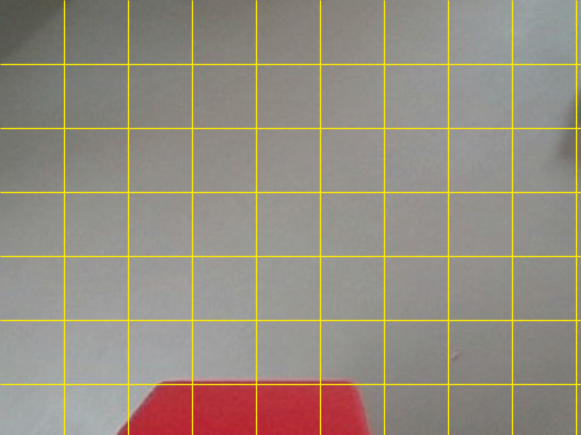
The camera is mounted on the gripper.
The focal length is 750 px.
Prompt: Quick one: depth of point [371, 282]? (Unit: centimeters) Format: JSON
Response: {"answer_cm": 45.2}

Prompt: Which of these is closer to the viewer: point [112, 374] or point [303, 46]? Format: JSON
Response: {"answer": "point [112, 374]"}

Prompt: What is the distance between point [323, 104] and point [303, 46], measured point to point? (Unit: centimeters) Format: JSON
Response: {"answer_cm": 4.2}

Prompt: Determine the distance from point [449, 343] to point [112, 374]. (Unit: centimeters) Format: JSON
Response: {"answer_cm": 20.0}

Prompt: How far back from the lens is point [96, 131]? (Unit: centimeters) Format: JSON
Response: {"answer_cm": 45.6}

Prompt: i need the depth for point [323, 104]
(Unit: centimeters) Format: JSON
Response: {"answer_cm": 48.4}

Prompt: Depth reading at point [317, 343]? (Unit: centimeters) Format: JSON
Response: {"answer_cm": 43.6}

